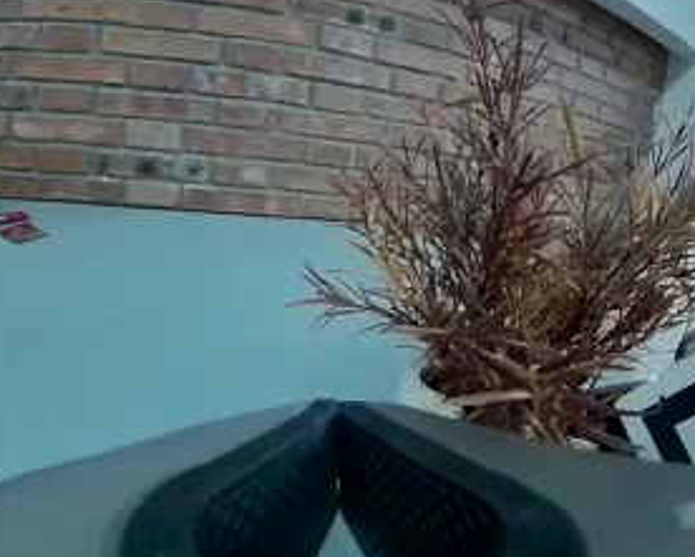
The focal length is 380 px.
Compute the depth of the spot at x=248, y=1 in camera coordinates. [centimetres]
58 centimeters
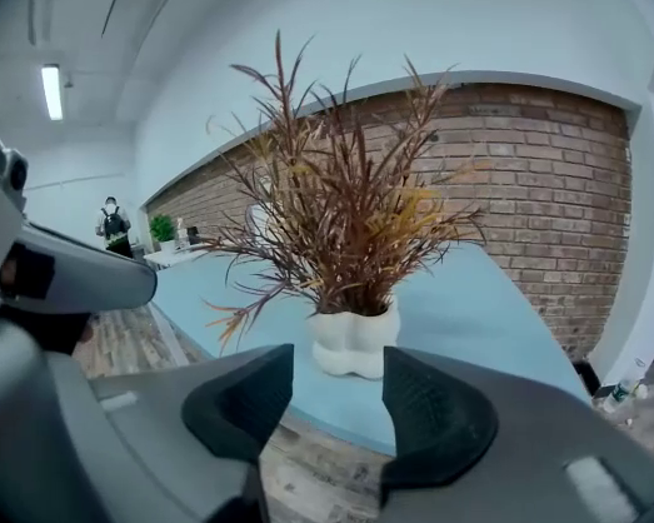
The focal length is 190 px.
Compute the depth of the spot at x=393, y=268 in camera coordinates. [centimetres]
13 centimeters
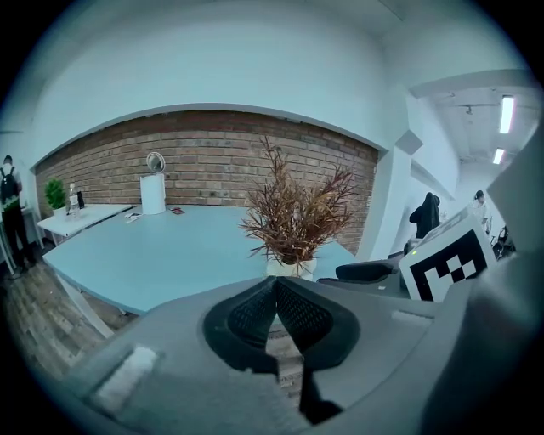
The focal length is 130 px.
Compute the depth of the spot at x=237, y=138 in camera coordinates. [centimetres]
77 centimeters
